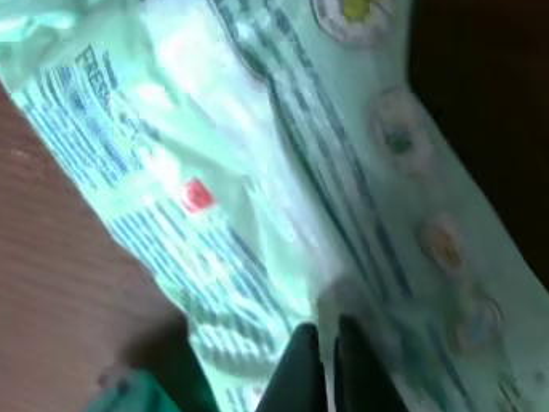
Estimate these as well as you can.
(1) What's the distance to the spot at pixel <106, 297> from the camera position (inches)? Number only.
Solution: 5.5
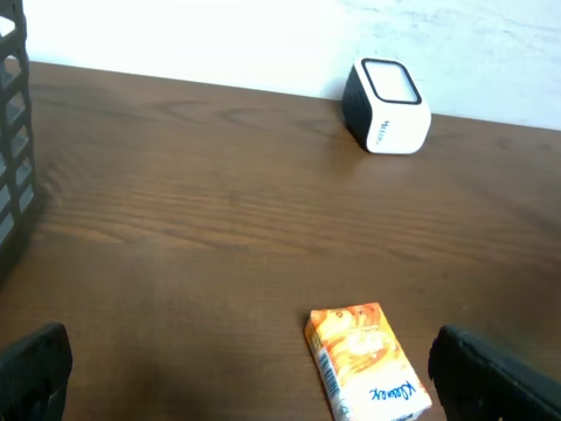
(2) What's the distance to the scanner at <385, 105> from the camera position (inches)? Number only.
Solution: 18.8
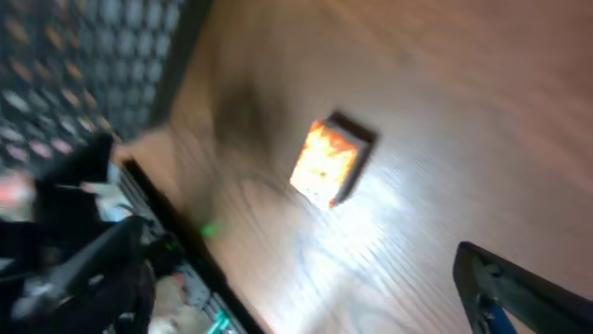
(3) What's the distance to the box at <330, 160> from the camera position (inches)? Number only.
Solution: 10.7
